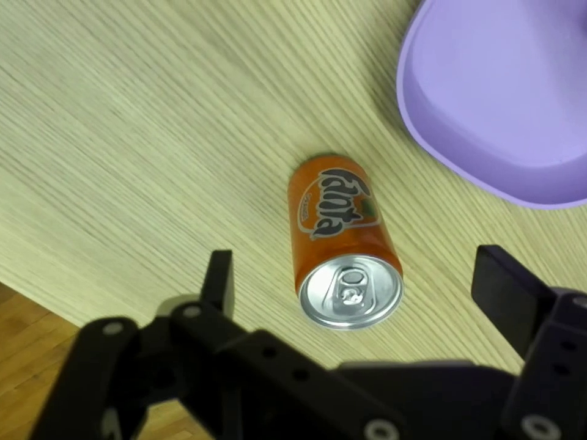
> Of the two, the spot at (62, 325) and the spot at (402, 27), which one is farther back?
1. the spot at (62, 325)
2. the spot at (402, 27)
1. the spot at (62, 325)
> What's the depth to the spot at (224, 406)?
1. 0.066 m
2. 0.044 m
3. 0.029 m
4. 0.098 m
4. 0.098 m
> Let me know the depth of the orange Fanta can near (336, 204).
1. 0.248 m
2. 0.355 m
1. 0.248 m
> Let me know the depth of the spot at (296, 365).
1. 0.044 m
2. 0.086 m
2. 0.086 m
